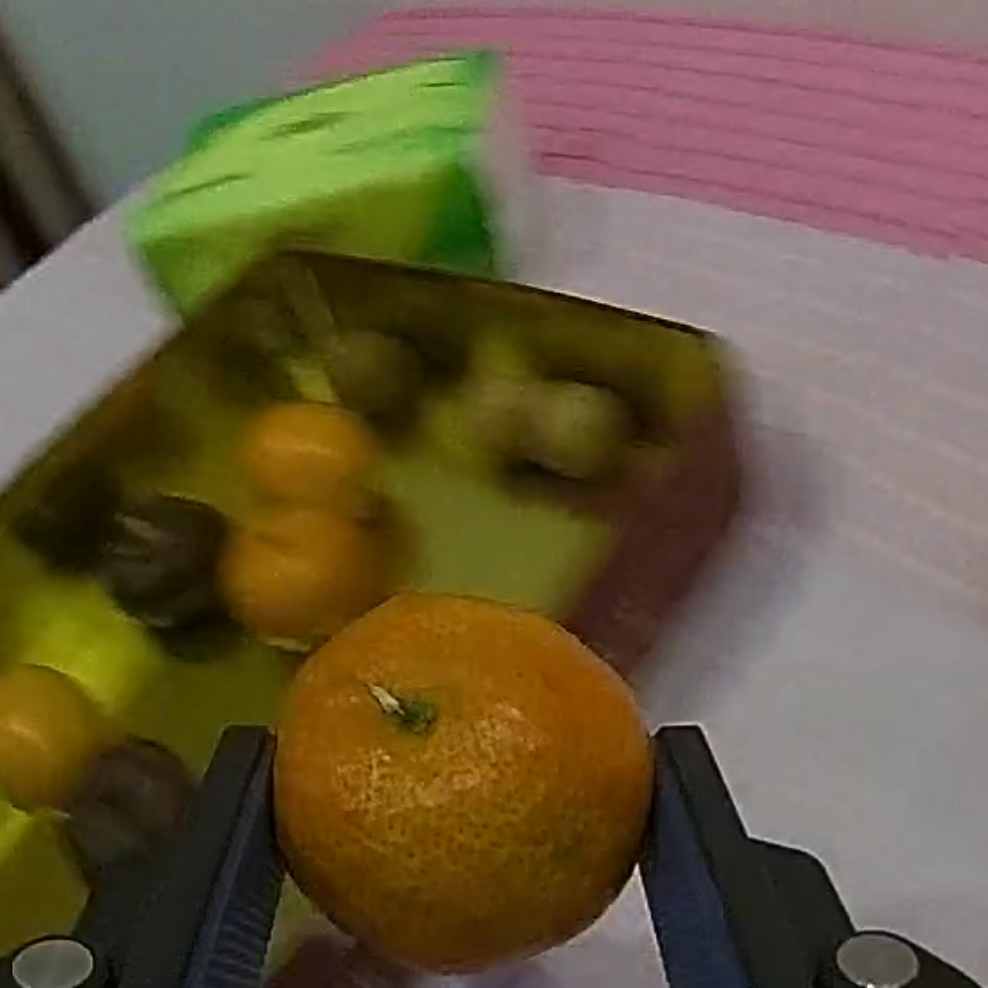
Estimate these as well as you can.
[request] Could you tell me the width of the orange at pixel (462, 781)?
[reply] 1.5 in
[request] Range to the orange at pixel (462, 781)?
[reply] 3.9 in
